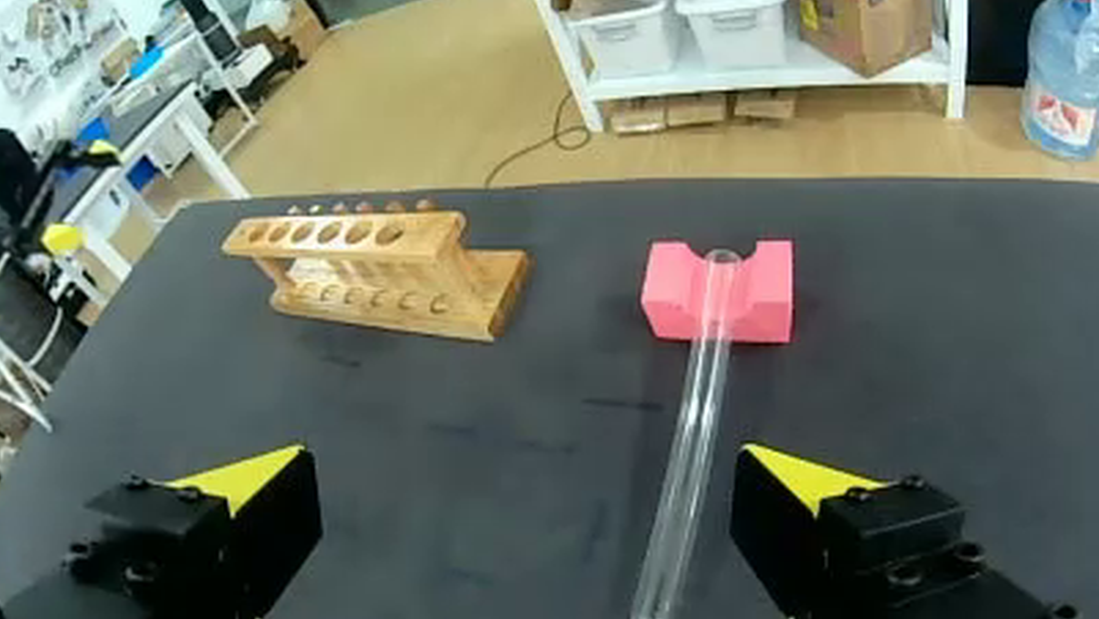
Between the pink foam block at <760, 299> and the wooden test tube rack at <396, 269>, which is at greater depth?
Of the pink foam block at <760, 299> and the wooden test tube rack at <396, 269>, the more remote from the camera is the wooden test tube rack.
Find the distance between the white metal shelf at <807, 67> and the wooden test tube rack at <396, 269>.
Straight-line distance, the white metal shelf at <807, 67> to the wooden test tube rack at <396, 269>: 137.2 cm.
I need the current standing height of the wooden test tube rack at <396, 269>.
The wooden test tube rack at <396, 269> stands 8.6 cm high.
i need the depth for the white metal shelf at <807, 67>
The camera sees the white metal shelf at <807, 67> at a depth of 140.3 cm.
